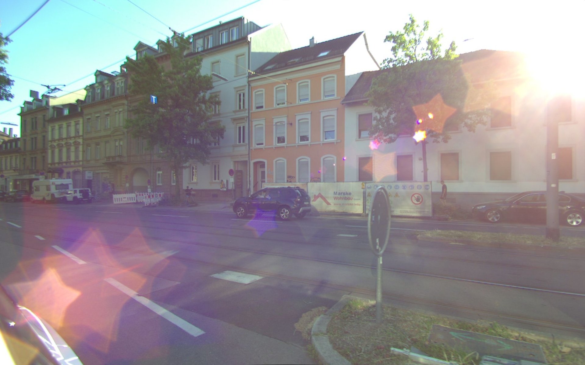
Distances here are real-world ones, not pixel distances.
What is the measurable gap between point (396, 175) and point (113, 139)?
35.4m

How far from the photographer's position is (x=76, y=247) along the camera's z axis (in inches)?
316

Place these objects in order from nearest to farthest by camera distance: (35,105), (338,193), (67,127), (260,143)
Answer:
(338,193) < (260,143) < (67,127) < (35,105)

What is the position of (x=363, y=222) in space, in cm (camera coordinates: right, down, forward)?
(348, 183, 1410)

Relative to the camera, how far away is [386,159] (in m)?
22.2

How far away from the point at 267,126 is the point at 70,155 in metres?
35.4

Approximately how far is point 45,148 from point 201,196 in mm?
36244

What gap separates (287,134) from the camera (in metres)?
26.4

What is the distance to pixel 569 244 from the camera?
7.40 meters

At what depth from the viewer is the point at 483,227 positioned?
39.4ft

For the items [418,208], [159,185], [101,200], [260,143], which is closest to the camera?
[418,208]

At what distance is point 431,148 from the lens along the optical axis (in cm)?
2067

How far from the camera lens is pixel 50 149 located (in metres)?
48.4

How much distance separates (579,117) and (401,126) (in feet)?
31.7

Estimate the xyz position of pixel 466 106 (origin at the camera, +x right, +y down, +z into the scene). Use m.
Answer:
(9.04, -3.68, 15.44)

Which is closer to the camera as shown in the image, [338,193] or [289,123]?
[338,193]

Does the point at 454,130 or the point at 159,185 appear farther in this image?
the point at 159,185

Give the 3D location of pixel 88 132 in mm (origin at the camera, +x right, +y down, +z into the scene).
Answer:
(-28434, -6799, 43242)

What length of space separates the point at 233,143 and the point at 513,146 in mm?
21974

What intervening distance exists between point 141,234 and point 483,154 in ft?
64.7

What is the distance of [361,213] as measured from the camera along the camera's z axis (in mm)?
17315

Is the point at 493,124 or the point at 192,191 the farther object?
the point at 192,191

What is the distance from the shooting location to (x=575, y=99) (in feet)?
56.0
